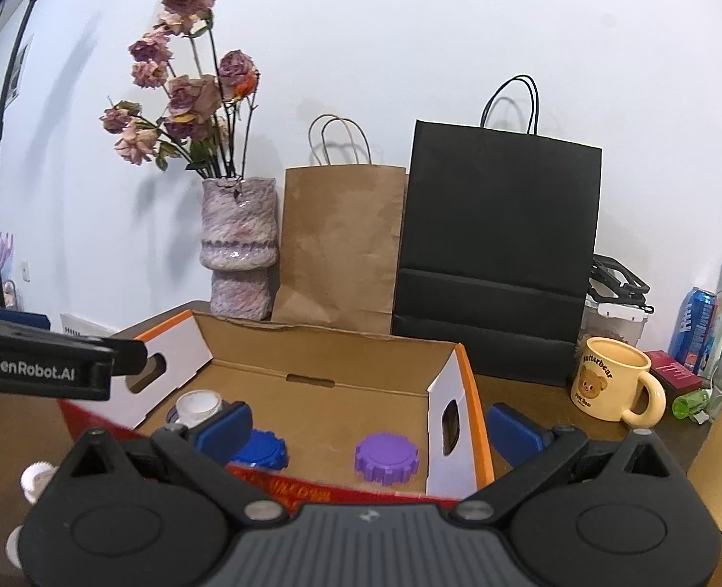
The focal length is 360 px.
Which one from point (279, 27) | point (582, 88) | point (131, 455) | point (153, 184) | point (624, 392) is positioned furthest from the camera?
point (153, 184)

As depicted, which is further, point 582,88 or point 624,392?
point 582,88

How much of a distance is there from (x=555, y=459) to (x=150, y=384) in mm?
373

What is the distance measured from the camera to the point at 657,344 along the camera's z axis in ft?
1.58

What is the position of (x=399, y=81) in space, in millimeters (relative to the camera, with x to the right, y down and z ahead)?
(61, -352, 519)

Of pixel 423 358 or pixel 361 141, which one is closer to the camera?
pixel 423 358

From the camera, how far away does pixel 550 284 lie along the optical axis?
418 millimetres

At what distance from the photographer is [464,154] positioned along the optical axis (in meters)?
0.43

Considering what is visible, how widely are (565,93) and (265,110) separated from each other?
20.67 inches

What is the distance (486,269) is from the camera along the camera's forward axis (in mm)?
444

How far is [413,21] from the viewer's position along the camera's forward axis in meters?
0.48

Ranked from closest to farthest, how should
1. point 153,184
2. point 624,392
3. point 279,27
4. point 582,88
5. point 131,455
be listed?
point 131,455 < point 624,392 < point 582,88 < point 279,27 < point 153,184

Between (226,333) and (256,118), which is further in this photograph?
(256,118)

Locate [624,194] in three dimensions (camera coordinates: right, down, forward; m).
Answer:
(0.423, -0.170, 0.453)

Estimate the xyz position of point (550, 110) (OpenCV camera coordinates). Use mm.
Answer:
(297, -298, 460)

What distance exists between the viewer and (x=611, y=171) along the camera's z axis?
45.1cm

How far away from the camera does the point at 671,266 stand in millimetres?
447

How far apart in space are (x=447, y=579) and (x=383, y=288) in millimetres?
495

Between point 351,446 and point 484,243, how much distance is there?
295 mm

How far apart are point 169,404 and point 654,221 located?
29.30 inches

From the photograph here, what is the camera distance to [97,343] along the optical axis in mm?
130

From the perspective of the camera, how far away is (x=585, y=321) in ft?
1.38

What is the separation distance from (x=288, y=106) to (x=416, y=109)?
0.23 meters
